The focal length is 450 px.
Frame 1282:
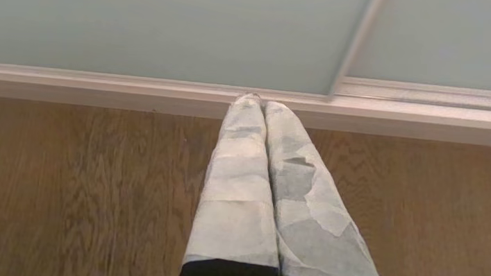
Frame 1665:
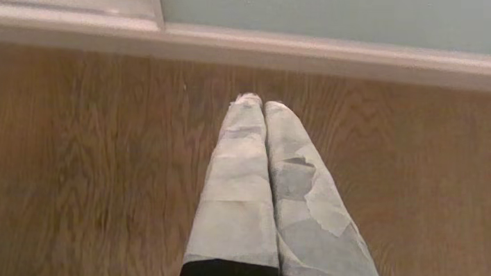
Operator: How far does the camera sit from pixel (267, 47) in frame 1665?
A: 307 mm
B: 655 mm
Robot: B
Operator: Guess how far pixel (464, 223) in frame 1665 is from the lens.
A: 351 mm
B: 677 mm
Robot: B
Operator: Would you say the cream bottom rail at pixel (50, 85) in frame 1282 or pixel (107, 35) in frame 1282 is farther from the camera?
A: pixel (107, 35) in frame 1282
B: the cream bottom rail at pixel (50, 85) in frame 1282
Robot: B
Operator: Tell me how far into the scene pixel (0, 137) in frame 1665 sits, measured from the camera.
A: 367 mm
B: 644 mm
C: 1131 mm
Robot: B
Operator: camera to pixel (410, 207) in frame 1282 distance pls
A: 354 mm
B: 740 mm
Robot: B
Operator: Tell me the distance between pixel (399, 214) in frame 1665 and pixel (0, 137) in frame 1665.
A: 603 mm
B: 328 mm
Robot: A
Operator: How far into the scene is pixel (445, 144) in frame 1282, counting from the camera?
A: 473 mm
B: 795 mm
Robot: B
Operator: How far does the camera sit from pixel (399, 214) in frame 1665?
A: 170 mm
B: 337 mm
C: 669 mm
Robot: C
